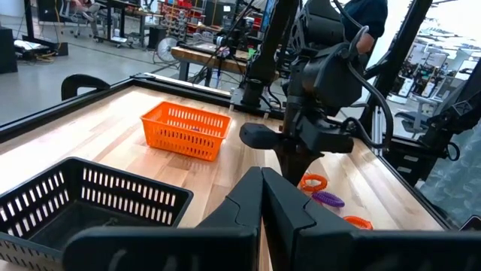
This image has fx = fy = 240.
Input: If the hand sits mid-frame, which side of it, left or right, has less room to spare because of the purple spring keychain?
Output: Right
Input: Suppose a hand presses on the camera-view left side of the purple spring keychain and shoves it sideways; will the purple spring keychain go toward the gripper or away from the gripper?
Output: Away from the gripper
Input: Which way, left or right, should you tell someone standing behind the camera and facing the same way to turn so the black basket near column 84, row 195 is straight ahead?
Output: Left
